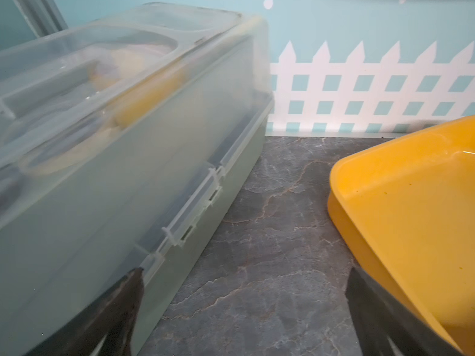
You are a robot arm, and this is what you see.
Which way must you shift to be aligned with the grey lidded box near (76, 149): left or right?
Left.
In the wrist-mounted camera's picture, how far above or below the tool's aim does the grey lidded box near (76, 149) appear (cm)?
Up 4.9 centimeters.
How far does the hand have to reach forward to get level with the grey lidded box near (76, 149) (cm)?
Approximately 3.6 centimeters.
